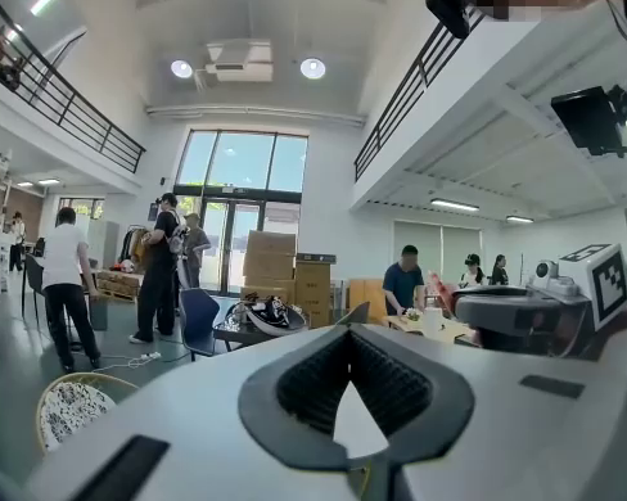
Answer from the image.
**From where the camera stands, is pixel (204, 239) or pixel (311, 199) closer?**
Pixel (204, 239), I think.

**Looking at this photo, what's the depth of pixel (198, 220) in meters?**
It's roughly 3.23m from the lens.

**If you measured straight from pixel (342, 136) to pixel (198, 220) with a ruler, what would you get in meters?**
Around 3.93m, point to point.

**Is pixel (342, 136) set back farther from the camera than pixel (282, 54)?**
yes

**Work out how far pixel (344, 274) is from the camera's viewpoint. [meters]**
Looks like 4.48m.

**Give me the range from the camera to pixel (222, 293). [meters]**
It's about 4.69m away.

